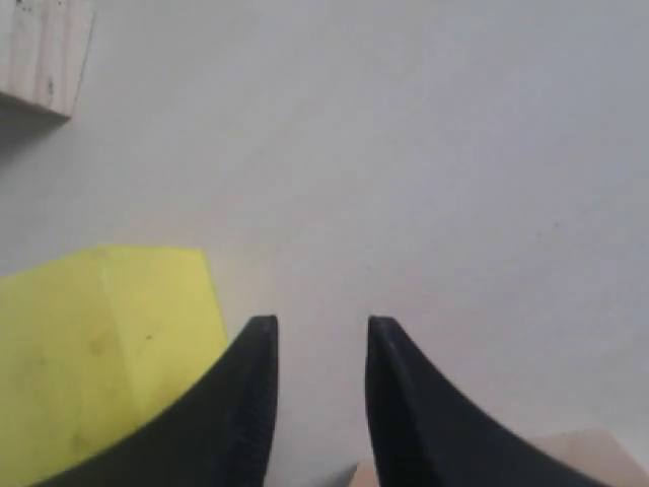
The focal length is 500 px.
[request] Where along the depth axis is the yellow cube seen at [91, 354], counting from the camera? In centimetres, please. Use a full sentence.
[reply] The estimated depth of the yellow cube seen at [91, 354] from the camera is 13.1 centimetres.
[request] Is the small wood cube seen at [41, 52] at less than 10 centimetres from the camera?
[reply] no
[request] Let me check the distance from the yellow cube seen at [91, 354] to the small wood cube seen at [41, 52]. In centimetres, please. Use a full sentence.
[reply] The actual distance between the yellow cube seen at [91, 354] and the small wood cube seen at [41, 52] is close to 12.3 centimetres.
